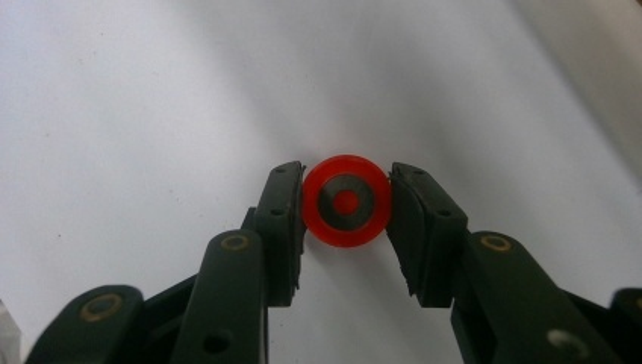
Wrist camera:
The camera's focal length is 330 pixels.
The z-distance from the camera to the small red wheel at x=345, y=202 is 9.0 centimetres.
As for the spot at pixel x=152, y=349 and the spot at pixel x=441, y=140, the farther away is the spot at pixel x=441, y=140.
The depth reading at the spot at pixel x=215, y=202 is 12.0 centimetres.
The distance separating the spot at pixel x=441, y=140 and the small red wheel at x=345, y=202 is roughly 5.4 centimetres.
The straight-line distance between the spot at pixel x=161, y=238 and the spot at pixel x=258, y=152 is 4.7 centimetres.
